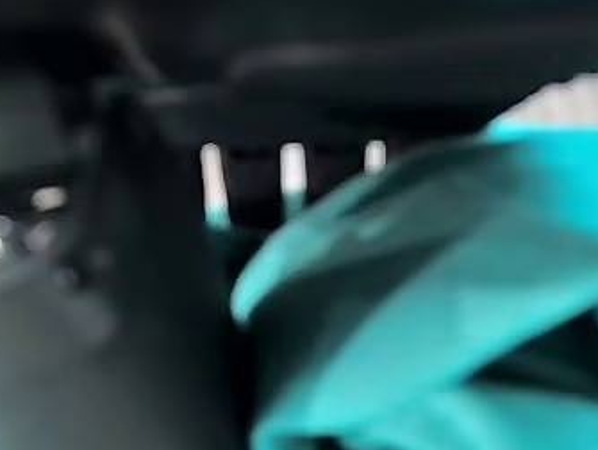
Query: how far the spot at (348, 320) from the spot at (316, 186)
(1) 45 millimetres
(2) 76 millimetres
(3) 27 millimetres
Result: (3) 27 millimetres
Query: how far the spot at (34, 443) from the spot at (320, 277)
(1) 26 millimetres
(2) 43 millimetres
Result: (2) 43 millimetres
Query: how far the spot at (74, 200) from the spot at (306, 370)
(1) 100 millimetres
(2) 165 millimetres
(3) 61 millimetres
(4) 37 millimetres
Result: (4) 37 millimetres
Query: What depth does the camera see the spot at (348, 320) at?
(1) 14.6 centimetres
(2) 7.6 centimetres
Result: (2) 7.6 centimetres
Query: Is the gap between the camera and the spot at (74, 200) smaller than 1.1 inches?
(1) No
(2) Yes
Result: (1) No
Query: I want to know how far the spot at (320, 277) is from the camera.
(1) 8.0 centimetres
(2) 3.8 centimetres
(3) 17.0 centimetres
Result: (1) 8.0 centimetres
